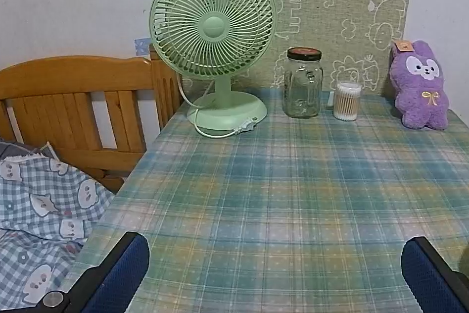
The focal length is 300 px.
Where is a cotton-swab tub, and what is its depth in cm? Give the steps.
Position in the image: (347, 101)
Endpoints: (343, 121), (348, 81)
Span in pixels = √((348 − 343)² + (121 − 81)²) = 40 px
Actual span ≈ 8.7 cm
Distance = focal length × actual span ÷ span in pixels = 300 × 8.7 ÷ 40 = 65.2 cm
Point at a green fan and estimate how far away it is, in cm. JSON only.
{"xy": [213, 34], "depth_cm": 45.9}
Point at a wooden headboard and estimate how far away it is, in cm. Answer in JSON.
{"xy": [72, 99], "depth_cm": 75.6}
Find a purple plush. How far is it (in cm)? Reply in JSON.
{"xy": [419, 84], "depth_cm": 61.4}
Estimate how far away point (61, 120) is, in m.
0.79
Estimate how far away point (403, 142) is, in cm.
57.1
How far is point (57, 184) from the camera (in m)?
0.72
